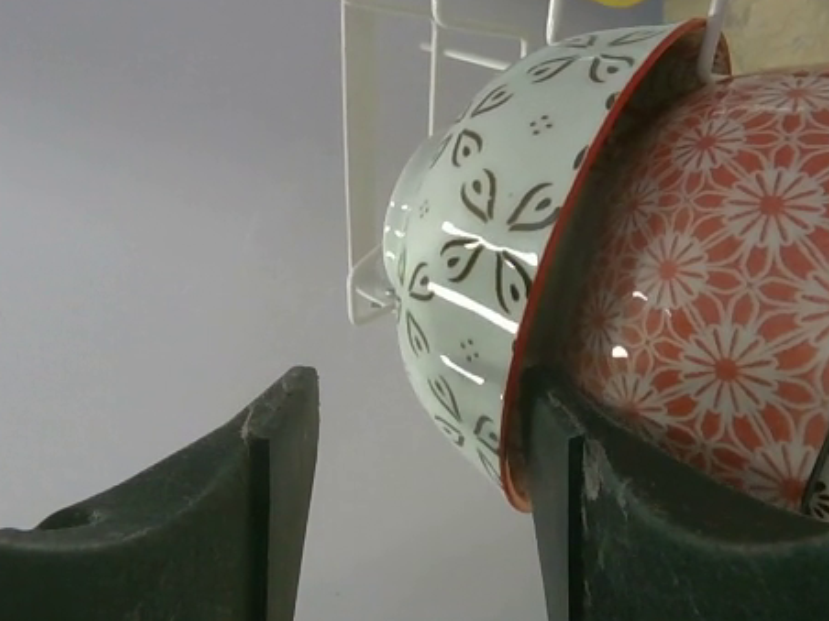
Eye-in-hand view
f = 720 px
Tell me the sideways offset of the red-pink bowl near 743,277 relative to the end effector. right by 4.8 centimetres
